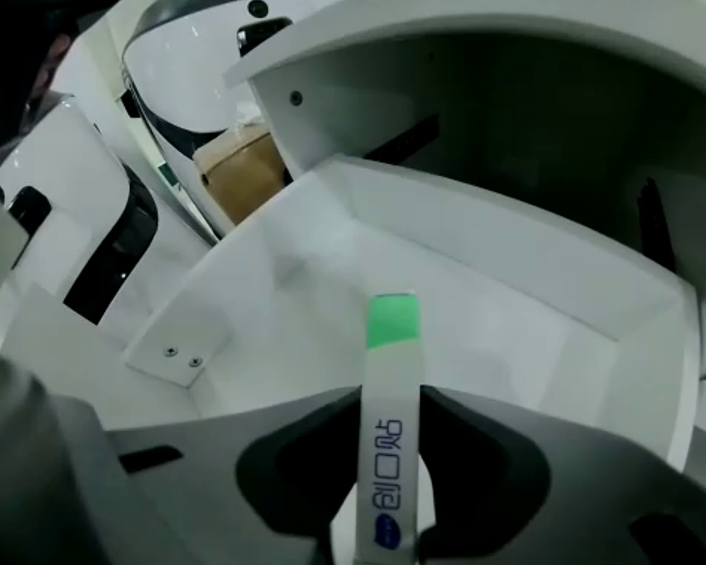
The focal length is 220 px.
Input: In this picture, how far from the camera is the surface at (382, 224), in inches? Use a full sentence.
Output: The estimated depth of the surface at (382, 224) from the camera is 9.9 inches.
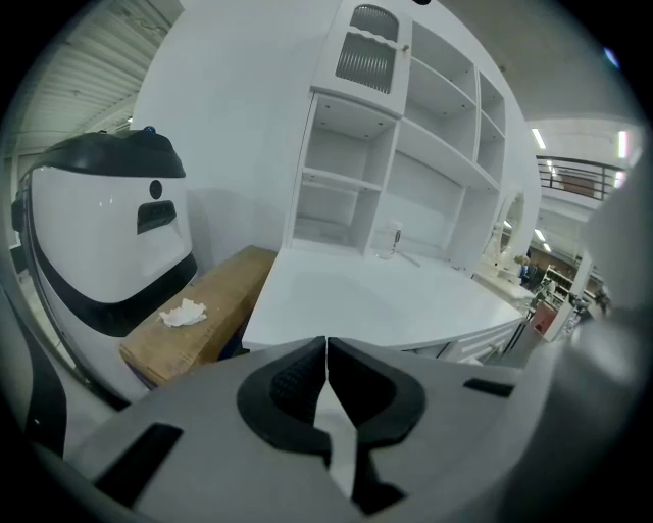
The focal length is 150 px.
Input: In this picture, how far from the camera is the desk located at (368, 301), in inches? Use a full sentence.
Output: The estimated depth of the desk located at (368, 301) from the camera is 12.2 inches.
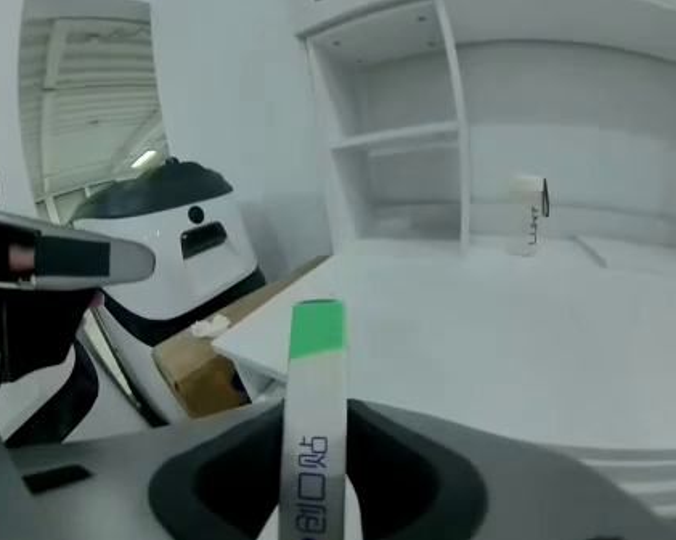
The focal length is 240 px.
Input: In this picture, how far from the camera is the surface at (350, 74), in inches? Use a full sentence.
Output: The estimated depth of the surface at (350, 74) from the camera is 22.5 inches.
